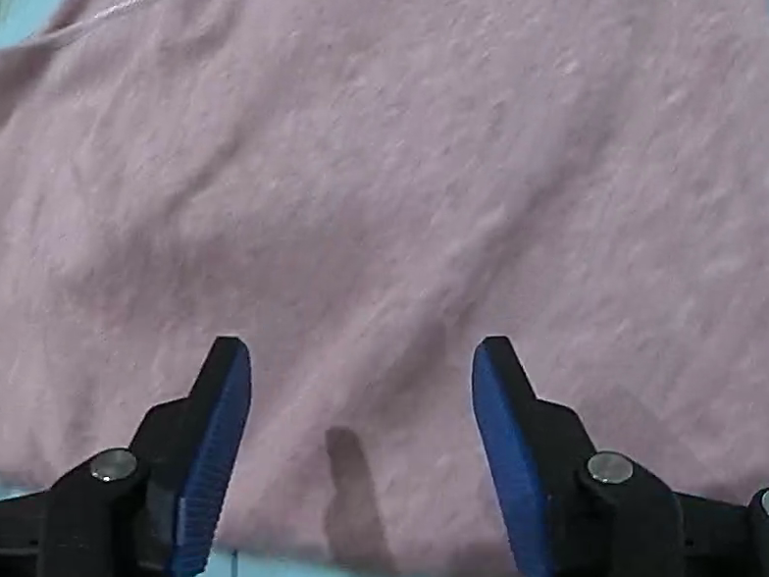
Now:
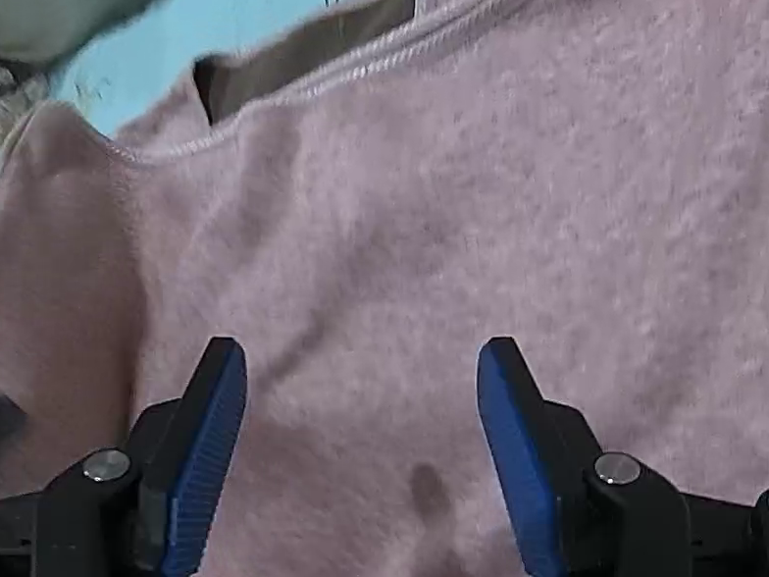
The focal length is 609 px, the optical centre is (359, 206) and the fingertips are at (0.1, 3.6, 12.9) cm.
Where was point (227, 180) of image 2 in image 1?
[150, 29]
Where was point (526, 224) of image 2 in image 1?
[448, 26]
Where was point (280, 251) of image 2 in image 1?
[202, 78]
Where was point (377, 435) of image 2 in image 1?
[295, 231]
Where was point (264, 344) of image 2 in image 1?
[182, 162]
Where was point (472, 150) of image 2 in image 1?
out of view
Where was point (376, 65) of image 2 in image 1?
out of view
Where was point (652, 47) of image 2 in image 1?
out of view
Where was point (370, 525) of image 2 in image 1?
[288, 342]
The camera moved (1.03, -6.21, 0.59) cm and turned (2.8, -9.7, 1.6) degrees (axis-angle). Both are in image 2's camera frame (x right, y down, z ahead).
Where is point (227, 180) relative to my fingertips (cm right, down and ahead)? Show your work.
Match in image 1: (150, 29)
Lens distortion: too large to triangulate
Depth by eye ≈ 26.2 cm
Right of the camera = (x − centre x) × depth ÷ focal length = (227 − 359) × 26.2 ÷ 609 = -5.7 cm
Down from the camera = (y − centre y) × depth ÷ focal length = (180 − 206) × 26.2 ÷ 609 = -1.1 cm
From the fingertips = (right, down, depth) − fingertips = (-5.7, -1.1, 26.2) − (0.1, 3.6, 12.9) = (-5.8, -4.7, 13.3) cm
Between the fingers? no
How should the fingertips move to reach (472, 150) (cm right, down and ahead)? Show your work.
Match in image 1: out of view, so can't triangulate
Depth by eye ≈ 19.4 cm
Right of the camera = (x − centre x) × depth ÷ focal length = (472 − 359) × 19.4 ÷ 609 = 3.6 cm
Down from the camera = (y − centre y) × depth ÷ focal length = (150 − 206) × 19.4 ÷ 609 = -1.8 cm
From the fingertips = (right, down, depth) − fingertips = (3.6, -1.8, 19.4) − (0.1, 3.6, 12.9) = (3.5, -5.4, 6.5) cm
Between the fingers? no
